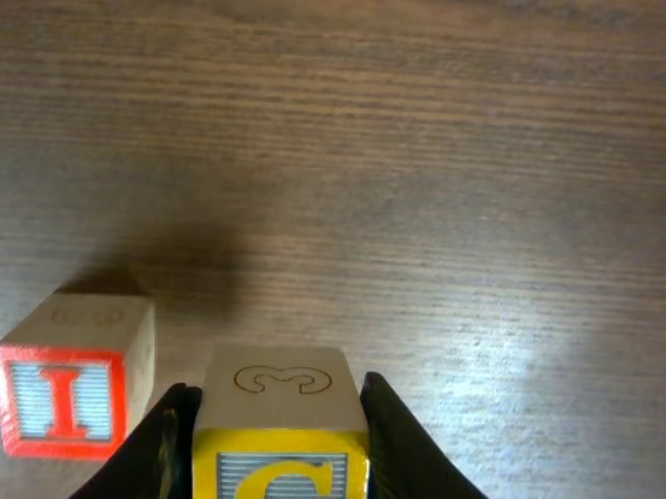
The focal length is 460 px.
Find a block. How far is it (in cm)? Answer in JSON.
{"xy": [74, 357], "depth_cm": 10.4}
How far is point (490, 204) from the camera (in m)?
0.125
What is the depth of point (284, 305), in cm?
13.3
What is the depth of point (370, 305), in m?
0.133
